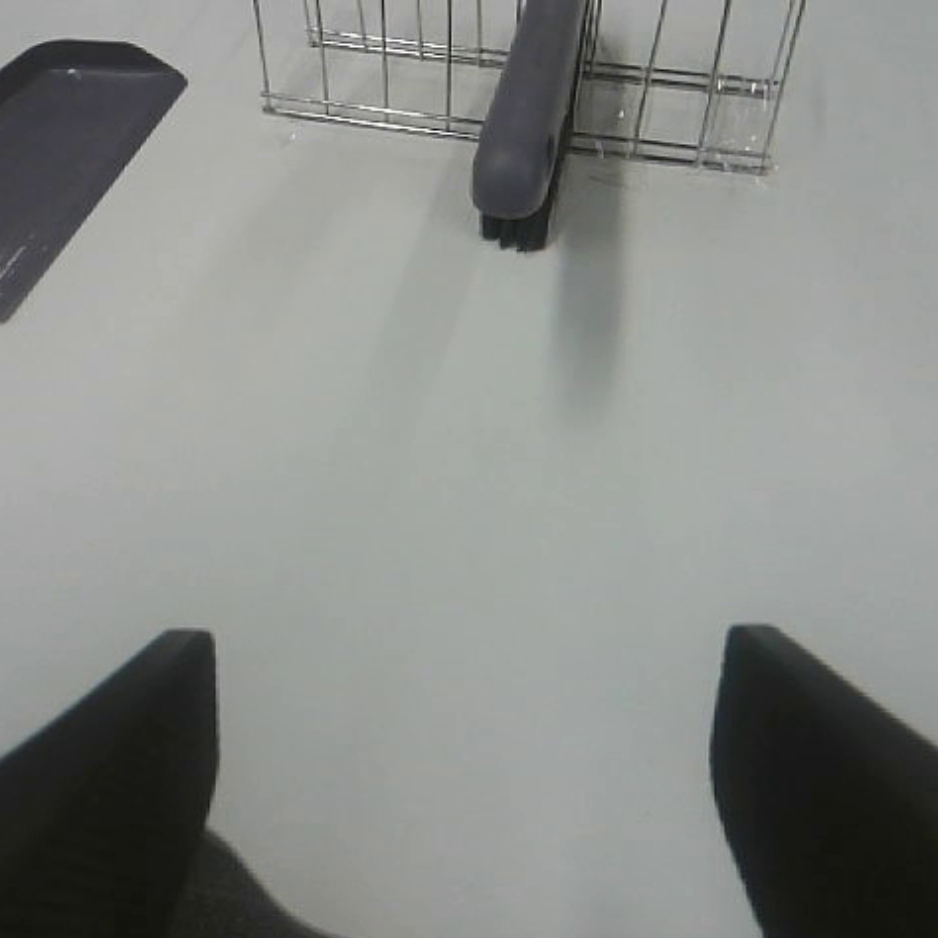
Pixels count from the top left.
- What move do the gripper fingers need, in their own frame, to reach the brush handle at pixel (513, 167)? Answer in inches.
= right 1; up 1; forward 10
